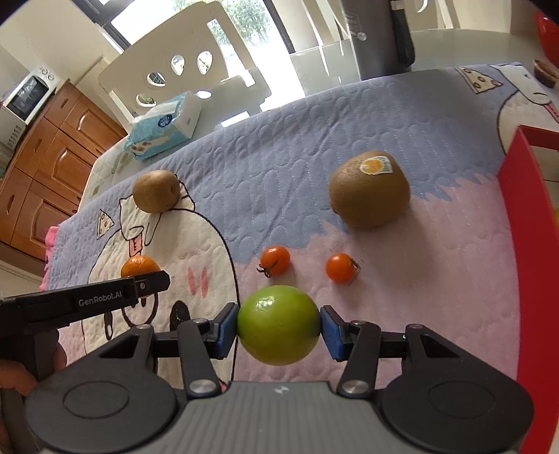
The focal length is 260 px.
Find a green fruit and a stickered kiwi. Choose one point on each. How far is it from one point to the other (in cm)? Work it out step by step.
Green fruit: pixel (278, 323), depth ≈ 11.4 cm
Stickered kiwi: pixel (369, 189), depth ≈ 17.6 cm
Offset across the image ≈ 9.9 cm
Depth offset = 17.6 - 11.4 = 6.2 cm
Distance = sqrt(offset across the image^2 + depth offset^2) = sqrt(9.9^2 + 6.2^2) = 11.7 cm
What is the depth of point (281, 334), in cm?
11.3
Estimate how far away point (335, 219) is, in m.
0.22
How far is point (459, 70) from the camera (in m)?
0.21
